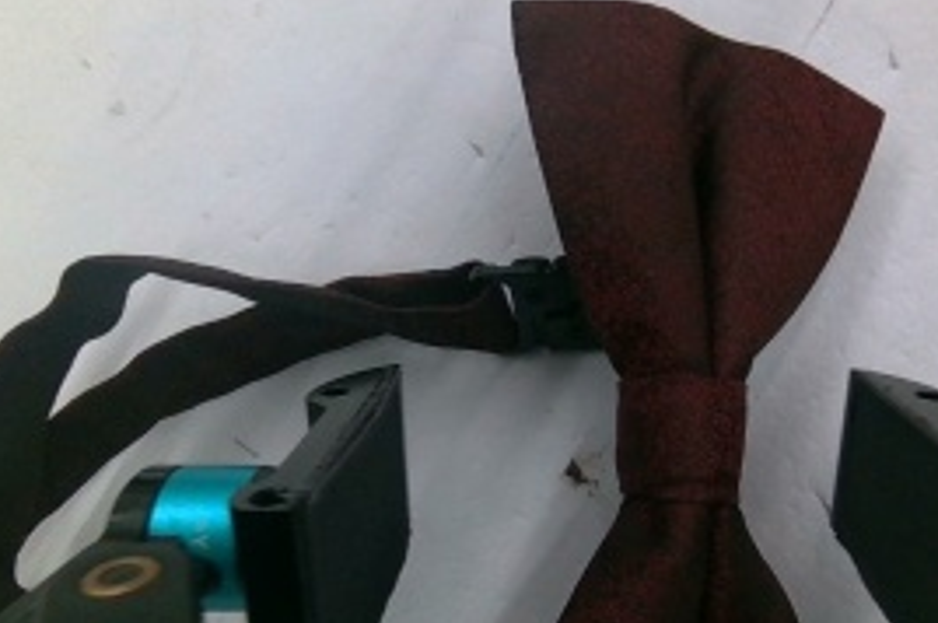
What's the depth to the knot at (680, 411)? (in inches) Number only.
3.2
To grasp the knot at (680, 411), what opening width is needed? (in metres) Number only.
0.013
